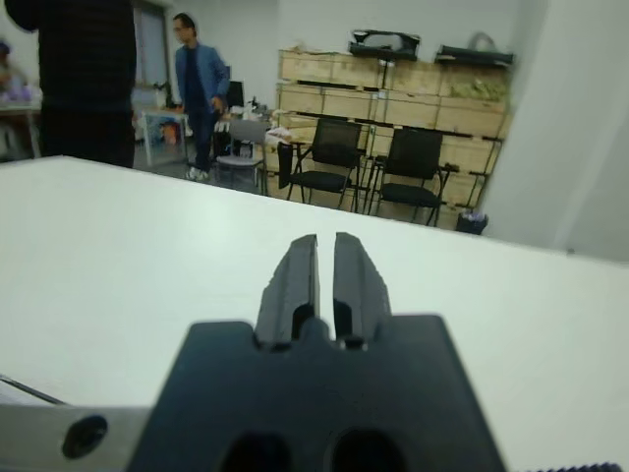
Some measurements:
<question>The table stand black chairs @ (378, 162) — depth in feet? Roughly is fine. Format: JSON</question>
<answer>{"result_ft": 7}</answer>
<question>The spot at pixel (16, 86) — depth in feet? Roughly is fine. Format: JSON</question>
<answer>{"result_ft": 7}</answer>
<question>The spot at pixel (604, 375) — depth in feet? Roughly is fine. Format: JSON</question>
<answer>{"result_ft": 1}</answer>
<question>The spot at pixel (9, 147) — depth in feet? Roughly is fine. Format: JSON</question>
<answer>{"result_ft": 9}</answer>
